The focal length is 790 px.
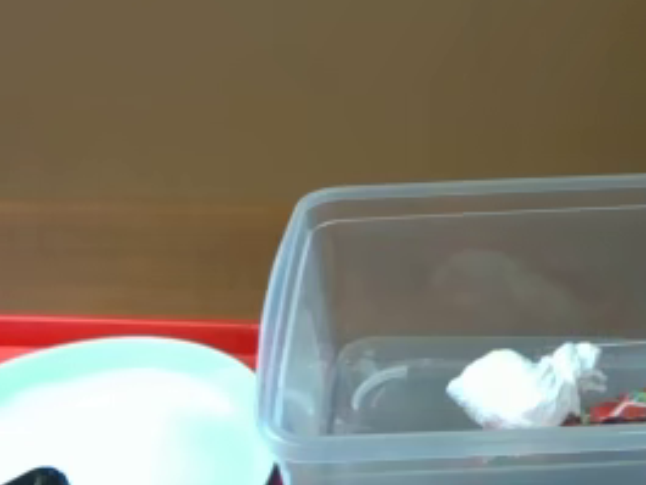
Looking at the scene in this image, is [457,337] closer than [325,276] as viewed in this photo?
No

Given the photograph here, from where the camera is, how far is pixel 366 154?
0.614m

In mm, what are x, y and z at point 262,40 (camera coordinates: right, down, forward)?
(-42, -148, 590)

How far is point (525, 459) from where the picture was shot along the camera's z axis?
23.0cm

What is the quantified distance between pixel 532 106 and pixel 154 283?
0.961 feet

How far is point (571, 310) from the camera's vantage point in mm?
406

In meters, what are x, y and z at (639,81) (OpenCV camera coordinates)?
(0.230, -0.117, 0.543)

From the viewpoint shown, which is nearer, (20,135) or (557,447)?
(557,447)

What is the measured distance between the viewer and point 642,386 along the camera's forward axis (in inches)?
15.14

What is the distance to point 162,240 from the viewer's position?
1.980ft

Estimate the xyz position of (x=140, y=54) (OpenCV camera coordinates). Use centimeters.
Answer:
(-13.3, -14.0, 61.5)

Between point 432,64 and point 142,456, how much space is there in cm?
33.7

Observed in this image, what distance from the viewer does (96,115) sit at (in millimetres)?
647

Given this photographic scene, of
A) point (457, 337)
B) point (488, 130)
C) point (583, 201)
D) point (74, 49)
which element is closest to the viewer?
point (583, 201)

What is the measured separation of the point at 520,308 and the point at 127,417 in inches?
8.00

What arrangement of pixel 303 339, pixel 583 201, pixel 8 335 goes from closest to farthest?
pixel 303 339
pixel 583 201
pixel 8 335

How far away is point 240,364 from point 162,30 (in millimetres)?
301

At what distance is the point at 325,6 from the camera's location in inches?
22.36

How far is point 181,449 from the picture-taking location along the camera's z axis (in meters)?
0.383

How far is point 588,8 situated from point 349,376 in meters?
0.311

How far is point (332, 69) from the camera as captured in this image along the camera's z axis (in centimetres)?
58.9

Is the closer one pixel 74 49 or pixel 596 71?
pixel 596 71

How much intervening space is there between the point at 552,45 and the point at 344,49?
15.1 cm
